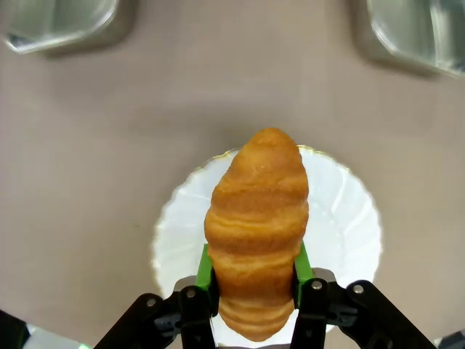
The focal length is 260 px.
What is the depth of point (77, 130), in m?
0.224
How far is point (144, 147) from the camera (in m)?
0.228
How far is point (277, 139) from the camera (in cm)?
11.2
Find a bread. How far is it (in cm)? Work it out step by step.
Location: (257, 214)
Edge pixels: (204, 225), (301, 240)
Apparent size = sqrt((301 - 204)**2 + (240 - 225)**2) = 98 px
Real size ~ 4.6 cm
Distance = focal length * real size / apparent size = 260 * 4.6 / 98 = 12.2 cm
